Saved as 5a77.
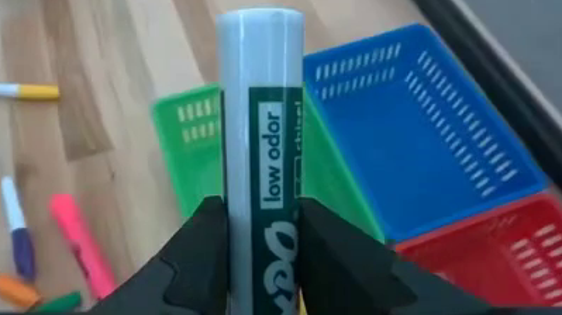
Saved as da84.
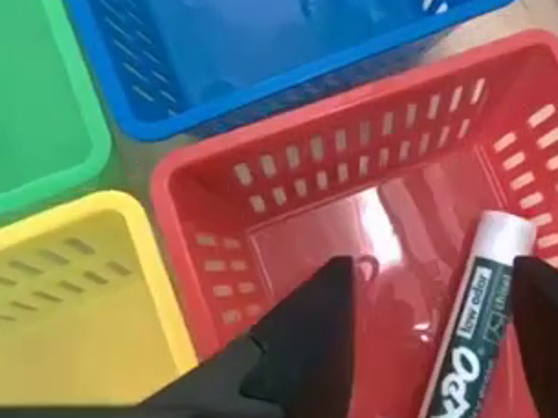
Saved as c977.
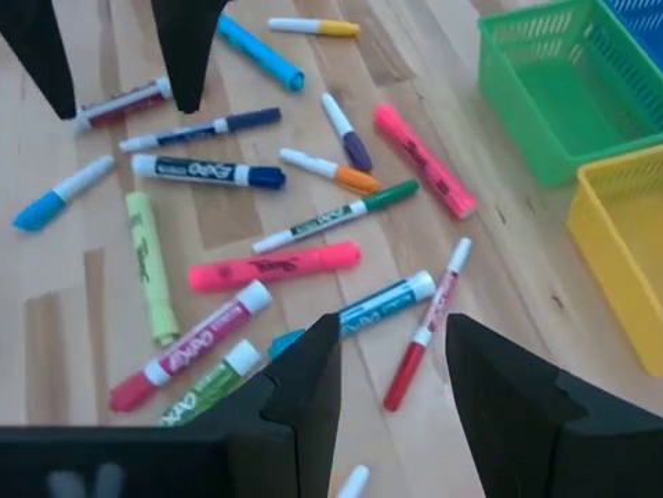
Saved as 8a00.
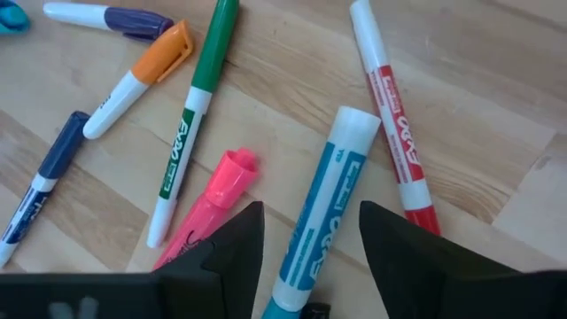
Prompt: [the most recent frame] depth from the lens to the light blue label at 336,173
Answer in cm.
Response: Close to 11.7 cm.

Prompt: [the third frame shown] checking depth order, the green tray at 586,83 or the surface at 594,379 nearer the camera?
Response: The surface at 594,379 is the nearer one.

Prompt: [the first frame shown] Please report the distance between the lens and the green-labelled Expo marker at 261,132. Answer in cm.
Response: About 9.1 cm.

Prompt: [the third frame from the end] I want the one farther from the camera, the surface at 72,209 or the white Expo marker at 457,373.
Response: The white Expo marker at 457,373 is further away.

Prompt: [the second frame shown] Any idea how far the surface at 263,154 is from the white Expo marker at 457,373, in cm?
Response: Roughly 8.7 cm in a straight line.

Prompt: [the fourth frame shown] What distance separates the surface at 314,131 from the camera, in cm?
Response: Roughly 13.5 cm.

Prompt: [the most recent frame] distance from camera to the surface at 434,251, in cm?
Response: Looks like 6.6 cm.

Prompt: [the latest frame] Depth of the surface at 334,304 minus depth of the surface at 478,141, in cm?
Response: 2.1 cm more distance.

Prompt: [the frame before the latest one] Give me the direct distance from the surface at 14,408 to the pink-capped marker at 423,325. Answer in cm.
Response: That's roughly 27.5 cm.

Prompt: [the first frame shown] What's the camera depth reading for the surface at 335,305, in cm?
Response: It's about 8.0 cm away.

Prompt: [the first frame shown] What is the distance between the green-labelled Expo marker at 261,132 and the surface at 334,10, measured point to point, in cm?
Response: About 39.7 cm.

